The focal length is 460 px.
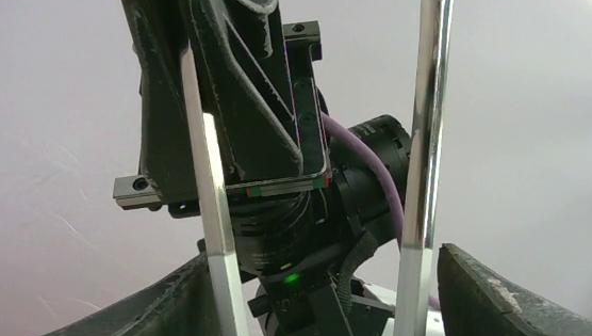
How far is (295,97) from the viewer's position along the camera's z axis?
0.188 meters

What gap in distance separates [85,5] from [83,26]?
2.6 cm

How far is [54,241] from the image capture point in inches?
25.06

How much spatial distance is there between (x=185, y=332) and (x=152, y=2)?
0.072 m

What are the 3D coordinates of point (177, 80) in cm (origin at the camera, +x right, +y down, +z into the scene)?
(-3.0, -2.2, 12.1)

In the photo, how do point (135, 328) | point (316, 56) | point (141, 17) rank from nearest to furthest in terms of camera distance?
1. point (135, 328)
2. point (141, 17)
3. point (316, 56)

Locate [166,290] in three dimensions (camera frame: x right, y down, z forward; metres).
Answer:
(-0.029, 0.028, 0.106)

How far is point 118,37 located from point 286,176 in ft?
1.840

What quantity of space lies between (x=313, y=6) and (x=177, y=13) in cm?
55.2

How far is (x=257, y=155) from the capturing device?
14.8 cm

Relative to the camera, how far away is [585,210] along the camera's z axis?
2.125 feet

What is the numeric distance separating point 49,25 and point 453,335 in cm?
67.2

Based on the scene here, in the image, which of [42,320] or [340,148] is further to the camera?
[42,320]

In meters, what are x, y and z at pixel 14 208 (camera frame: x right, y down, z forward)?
(-0.368, 0.054, 0.635)

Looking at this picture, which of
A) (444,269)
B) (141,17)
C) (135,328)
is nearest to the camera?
(135,328)

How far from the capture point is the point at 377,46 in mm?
634

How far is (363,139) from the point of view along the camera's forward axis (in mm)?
261

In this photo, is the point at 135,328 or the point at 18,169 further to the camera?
the point at 18,169

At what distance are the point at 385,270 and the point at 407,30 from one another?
1.084 ft

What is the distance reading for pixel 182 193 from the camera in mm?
160

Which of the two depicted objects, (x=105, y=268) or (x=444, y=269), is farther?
(x=105, y=268)

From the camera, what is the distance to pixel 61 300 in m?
0.636

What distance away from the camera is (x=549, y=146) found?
0.644 m
